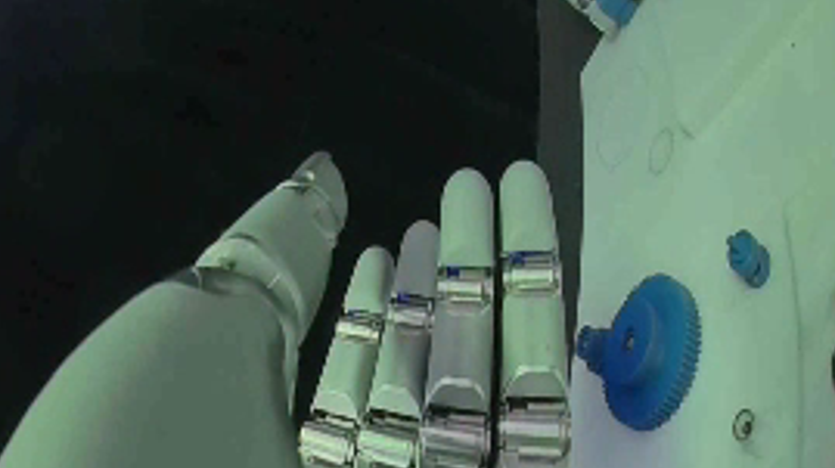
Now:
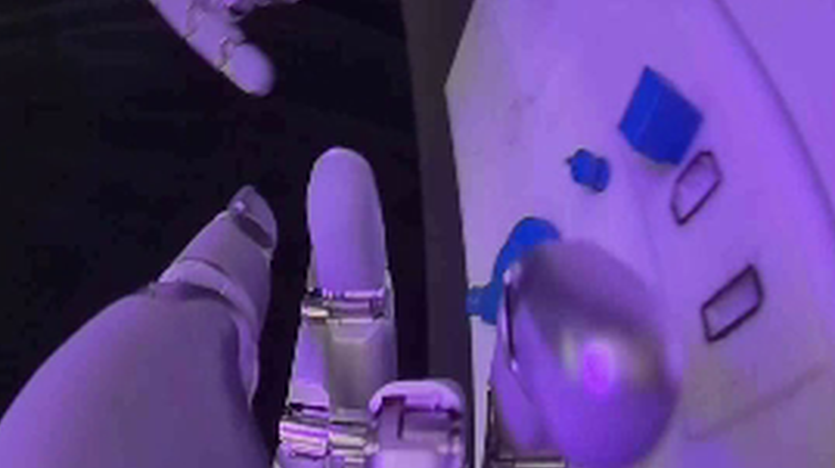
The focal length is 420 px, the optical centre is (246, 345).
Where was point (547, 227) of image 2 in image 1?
[686, 299]
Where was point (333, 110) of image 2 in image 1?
[443, 68]
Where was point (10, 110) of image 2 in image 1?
[100, 4]
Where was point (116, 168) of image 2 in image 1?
[206, 81]
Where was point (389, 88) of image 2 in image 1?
[506, 50]
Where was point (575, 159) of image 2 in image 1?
[736, 240]
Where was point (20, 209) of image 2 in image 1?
[102, 108]
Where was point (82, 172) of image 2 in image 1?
[170, 78]
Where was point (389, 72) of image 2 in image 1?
[508, 33]
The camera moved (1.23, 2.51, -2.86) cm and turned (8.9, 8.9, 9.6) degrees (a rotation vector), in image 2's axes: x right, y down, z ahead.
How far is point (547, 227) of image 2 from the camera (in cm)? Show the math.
Same point in image 1: (686, 299)
Lens distortion: too large to triangulate
Depth by eye: about 18.6 cm
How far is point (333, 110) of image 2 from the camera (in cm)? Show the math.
Same point in image 1: (443, 68)
Lens distortion: too large to triangulate
Depth by eye: about 76.8 cm
